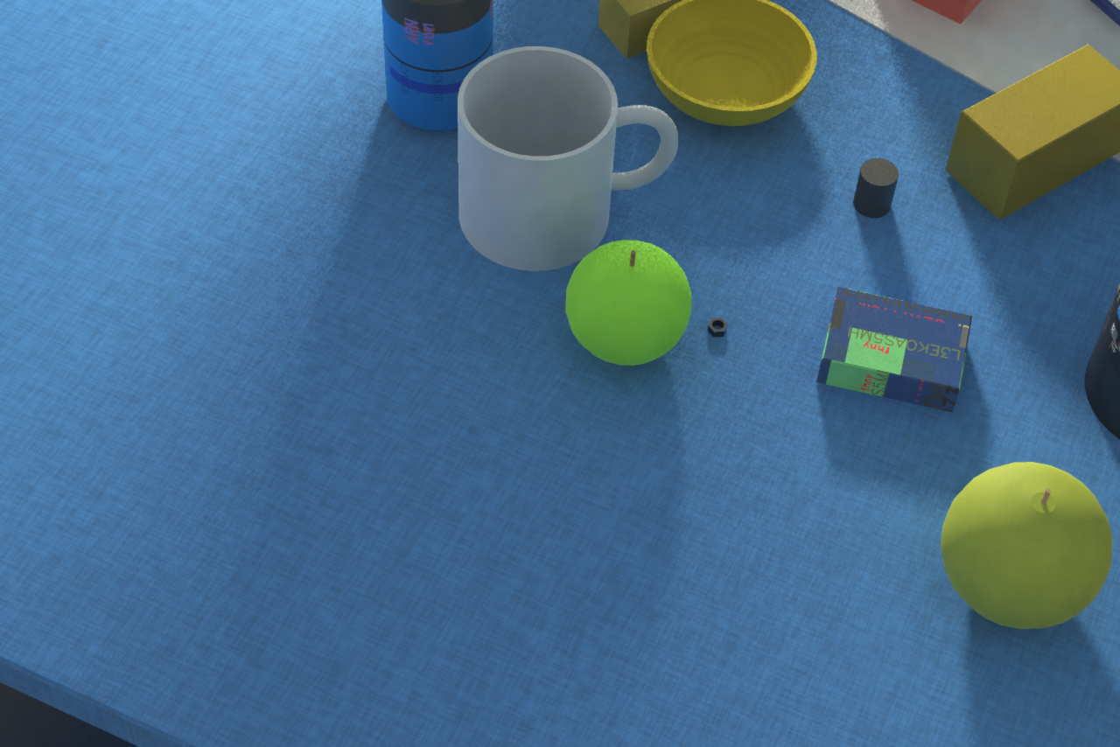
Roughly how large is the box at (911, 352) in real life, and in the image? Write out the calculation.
Physical size ≈ 7.3 cm
Edges: (827, 334), (963, 364)
Apparent size = √((963 - 827)² + (364 - 334)²) = 139 px
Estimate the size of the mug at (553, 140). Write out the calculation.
Physical size ≈ 12.1 cm
Edges: (477, 250), (602, 71)
Apparent size = √((602 - 477)² + (250 - 71)²) = 218 px
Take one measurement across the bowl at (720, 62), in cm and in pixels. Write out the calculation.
Physical size ≈ 9.9 cm
Edges: (648, 62), (815, 62)
Apparent size = 815 - 648 = 167 px
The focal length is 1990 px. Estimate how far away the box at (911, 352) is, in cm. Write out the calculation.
Depth = focal length × physical size / apparent size = 1990 × 7.3 / 139 = 104.5 cm
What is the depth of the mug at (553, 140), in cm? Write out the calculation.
Depth = focal length × physical size / apparent size = 1990 × 12.1 / 218 = 110.5 cm
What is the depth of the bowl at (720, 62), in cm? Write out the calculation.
Depth = focal length × physical size / apparent size = 1990 × 9.9 / 167 = 118.0 cm
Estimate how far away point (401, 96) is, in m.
1.153
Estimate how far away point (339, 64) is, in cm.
120.3
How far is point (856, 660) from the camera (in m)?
0.966
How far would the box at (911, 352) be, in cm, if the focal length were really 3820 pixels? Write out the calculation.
Depth = focal length × physical size / apparent size = 3820 × 7.3 / 139 = 200.6 cm
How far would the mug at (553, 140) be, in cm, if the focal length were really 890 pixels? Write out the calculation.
Depth = focal length × physical size / apparent size = 890 × 12.1 / 218 = 49.4 cm
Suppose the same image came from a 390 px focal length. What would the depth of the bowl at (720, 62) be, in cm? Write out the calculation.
Depth = focal length × physical size / apparent size = 390 × 9.9 / 167 = 23.1 cm
